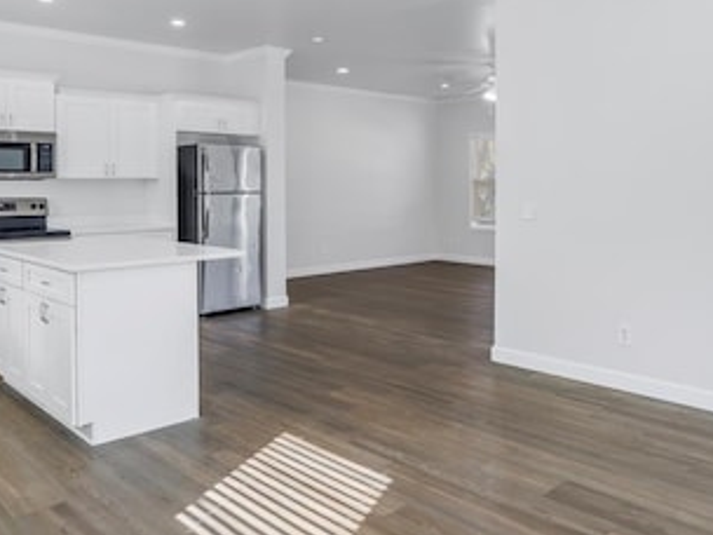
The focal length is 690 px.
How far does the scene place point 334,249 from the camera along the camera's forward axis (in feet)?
33.4

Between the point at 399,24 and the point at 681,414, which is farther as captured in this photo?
the point at 399,24

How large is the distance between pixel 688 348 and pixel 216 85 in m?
5.87

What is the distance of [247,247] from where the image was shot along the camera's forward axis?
7.33 metres

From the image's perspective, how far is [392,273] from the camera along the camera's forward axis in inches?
398

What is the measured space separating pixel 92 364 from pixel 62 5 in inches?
136

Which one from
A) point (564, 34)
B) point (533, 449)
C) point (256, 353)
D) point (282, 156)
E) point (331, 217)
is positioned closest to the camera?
point (533, 449)

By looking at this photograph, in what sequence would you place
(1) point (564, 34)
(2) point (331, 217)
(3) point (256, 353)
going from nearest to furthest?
(1) point (564, 34)
(3) point (256, 353)
(2) point (331, 217)

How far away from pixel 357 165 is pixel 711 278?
694 centimetres

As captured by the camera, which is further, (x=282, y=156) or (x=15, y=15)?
(x=282, y=156)

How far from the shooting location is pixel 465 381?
183 inches

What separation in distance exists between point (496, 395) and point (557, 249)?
1.07 meters

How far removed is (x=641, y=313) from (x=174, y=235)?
4.71 metres

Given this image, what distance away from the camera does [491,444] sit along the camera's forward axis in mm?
3525

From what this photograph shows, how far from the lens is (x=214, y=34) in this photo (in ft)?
21.9

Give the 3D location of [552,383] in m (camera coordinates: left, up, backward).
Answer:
(-1.30, -0.76, -4.50)

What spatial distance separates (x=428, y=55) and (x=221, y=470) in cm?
550

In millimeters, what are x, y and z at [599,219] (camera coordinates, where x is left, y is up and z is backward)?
(-1571, 313, -4314)

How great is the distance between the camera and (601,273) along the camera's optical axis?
14.2 ft

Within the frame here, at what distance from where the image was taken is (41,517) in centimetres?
292

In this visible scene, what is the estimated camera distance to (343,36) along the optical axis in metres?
6.65

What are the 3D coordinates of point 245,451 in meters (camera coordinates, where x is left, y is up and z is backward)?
(0.54, -0.91, -3.55)

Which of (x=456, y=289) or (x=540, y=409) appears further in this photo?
(x=456, y=289)
